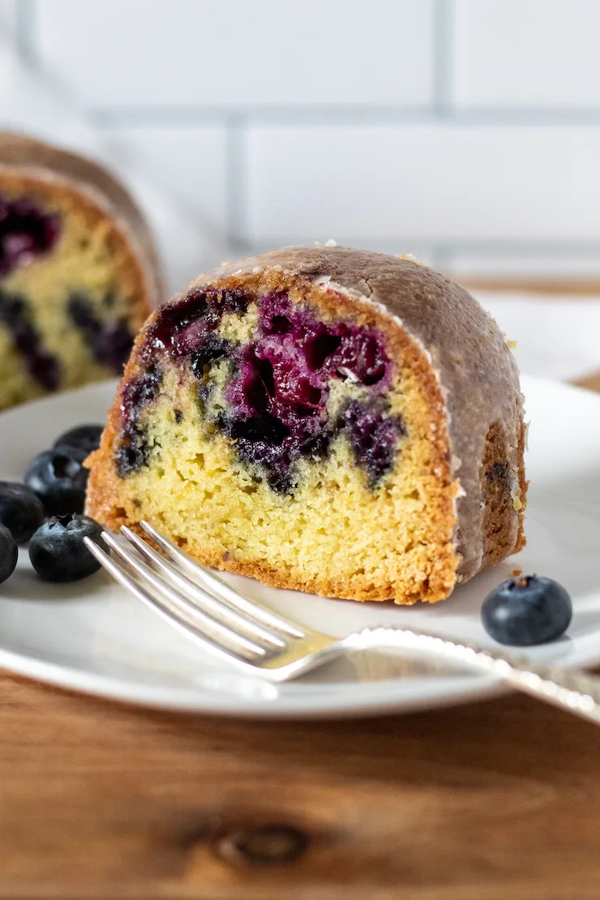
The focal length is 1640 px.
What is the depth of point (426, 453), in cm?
30.0
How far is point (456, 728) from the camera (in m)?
0.266
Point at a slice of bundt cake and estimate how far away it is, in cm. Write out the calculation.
Pixel: (321, 426)
Edges: (113, 409), (523, 448)
Apparent size = sqrt((523 - 113)**2 + (448 - 409)**2) = 412 px
Real size ~ 7.9 cm
Depth = focal length * real size / apparent size = 1640 * 7.9 / 412 = 31.4 cm
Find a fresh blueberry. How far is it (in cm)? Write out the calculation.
Pixel: (526, 611)
Edges: (482, 618), (570, 605)
Apparent size = sqrt((570 - 482)**2 + (618 - 605)**2) = 89 px
Real size ~ 1.5 cm
Depth = focal length * real size / apparent size = 1640 * 1.5 / 89 = 27.6 cm
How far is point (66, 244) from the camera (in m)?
0.467
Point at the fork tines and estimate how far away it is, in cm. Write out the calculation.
Pixel: (195, 597)
Edges: (87, 538), (285, 649)
Apparent size = sqrt((285 - 87)**2 + (649 - 538)**2) = 227 px
Real size ~ 4.0 cm
Depth = focal length * real size / apparent size = 1640 * 4.0 / 227 = 28.9 cm
